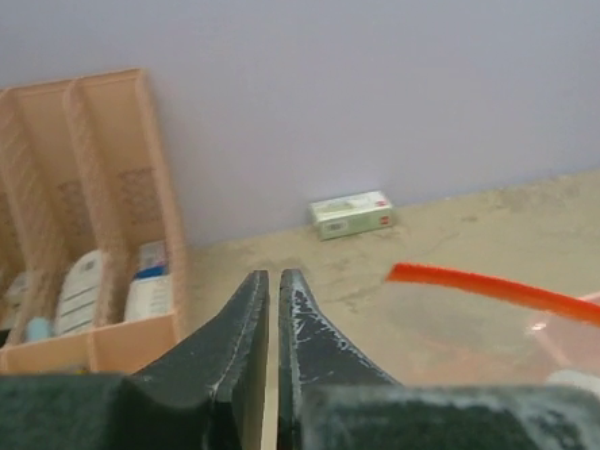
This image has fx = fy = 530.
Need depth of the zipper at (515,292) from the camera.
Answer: 29.0 centimetres.
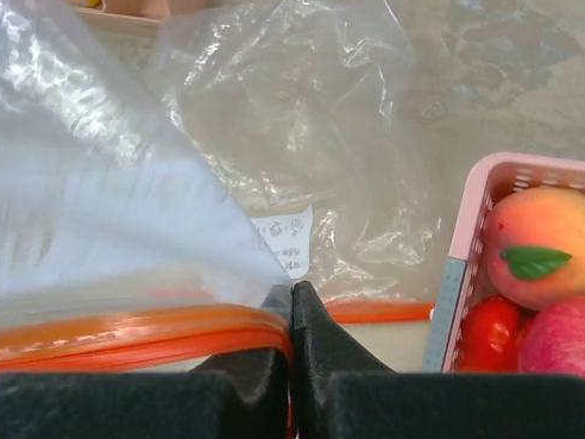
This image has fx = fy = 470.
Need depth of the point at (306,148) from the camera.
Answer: 40.3 centimetres.
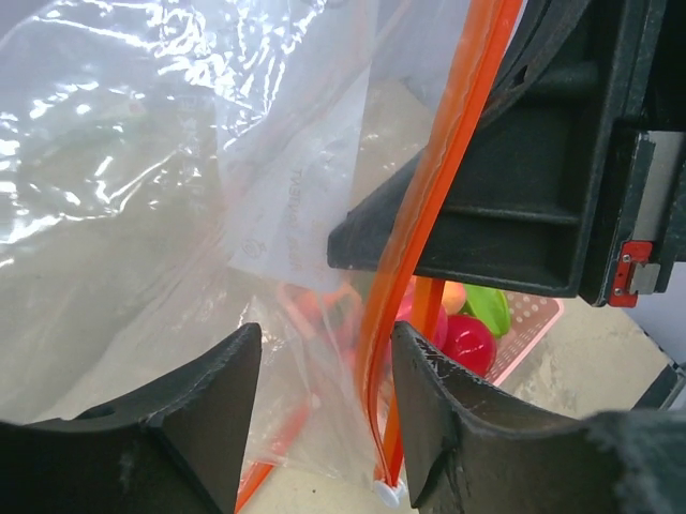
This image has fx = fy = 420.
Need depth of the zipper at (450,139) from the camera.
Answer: 11.6 centimetres.
